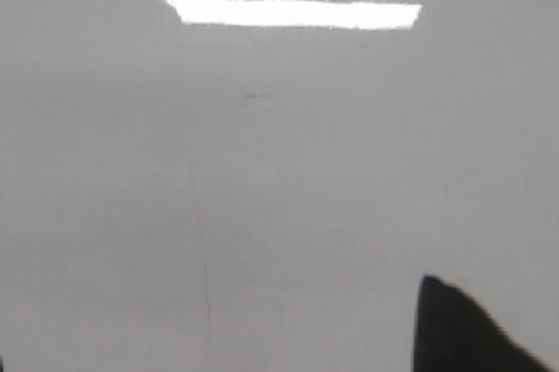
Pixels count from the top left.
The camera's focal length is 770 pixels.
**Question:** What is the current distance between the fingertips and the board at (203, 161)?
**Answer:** Approximately 23.0 centimetres.

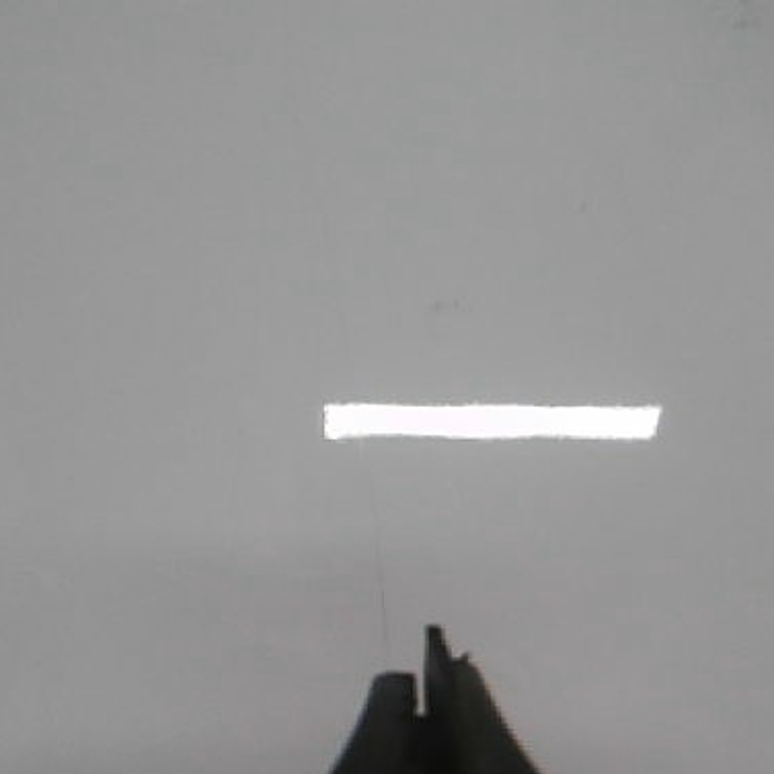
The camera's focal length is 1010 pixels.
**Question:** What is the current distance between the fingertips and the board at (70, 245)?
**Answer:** Approximately 25.6 centimetres.

